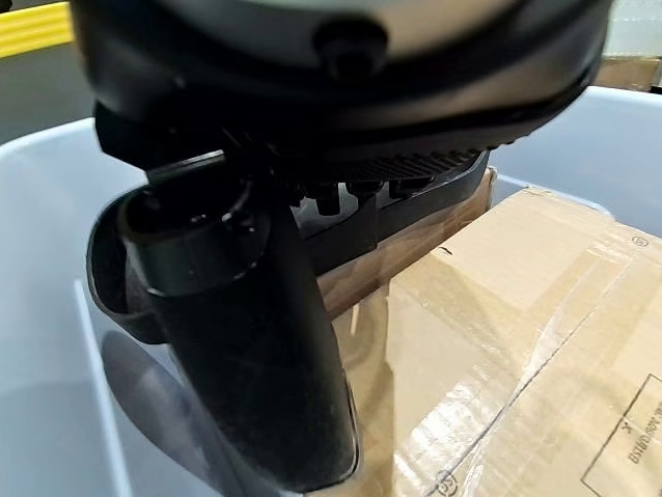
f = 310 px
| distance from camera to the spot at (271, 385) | 0.066 meters |
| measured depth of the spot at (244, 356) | 0.062 meters |
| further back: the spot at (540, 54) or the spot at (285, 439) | the spot at (285, 439) |
